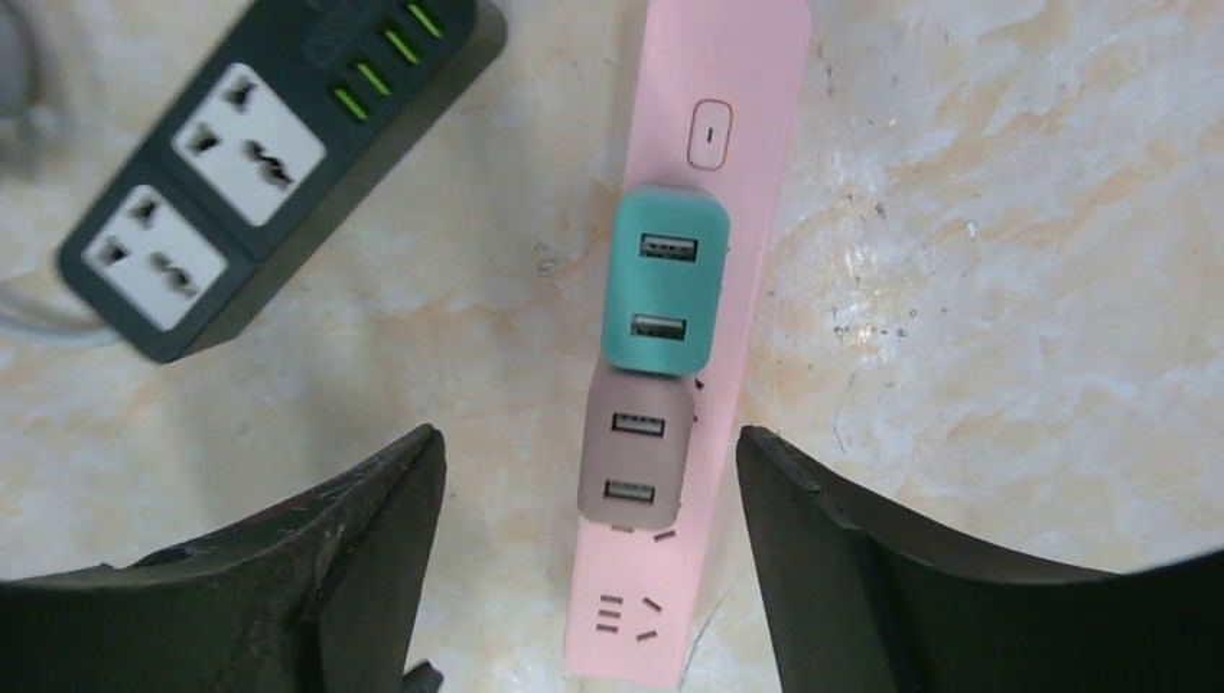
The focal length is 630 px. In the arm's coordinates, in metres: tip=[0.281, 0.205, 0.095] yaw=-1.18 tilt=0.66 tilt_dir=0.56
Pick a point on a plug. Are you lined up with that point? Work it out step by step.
Plug: at (673, 223)
Going straight down, the gripper lands at: (596, 435)
Gap right in the picture ≈ 0.017 m
Gap up in the picture ≈ 0.050 m
Picture right, in the arm's axes = (cos(yaw), sin(yaw)) = (cos(-1.18), sin(-1.18)) = (0.381, -0.925)
Picture up, in the arm's axes = (-sin(yaw), cos(yaw)) = (0.925, 0.381)
Move = gap right · picture right + gap up · picture up = 0.017 · (0.381, -0.925) + 0.050 · (0.925, 0.381) = (0.053, 0.003) m
Goal = tip + move = (0.281, 0.205) + (0.053, 0.003) = (0.334, 0.208) m
Distance to move = √(0.053² + 0.003²) = 0.053 m
Lined up (within 0.02 m)? 0.053 ≥ 0.02, so no
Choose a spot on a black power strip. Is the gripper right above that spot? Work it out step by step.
Black power strip: at (329, 80)
Going straight down, the gripper lands at: (596, 435)
Gap right in the picture ≈ -0.081 m
Gap up in the picture ≈ 0.087 m
Picture right, in the arm's axes = (cos(yaw), sin(yaw)) = (cos(-1.18), sin(-1.18)) = (0.381, -0.925)
Picture up, in the arm's axes = (-sin(yaw), cos(yaw)) = (0.925, 0.381)
Move = gap right · picture right + gap up · picture up = -0.081 · (0.381, -0.925) + 0.087 · (0.925, 0.381) = (0.050, 0.108) m
Goal = tip + move = (0.281, 0.205) + (0.050, 0.108) = (0.331, 0.313) m
Distance to move = √(0.050² + 0.108²) = 0.119 m
Lined up (within 0.02 m)? 0.119 ≥ 0.02, so no
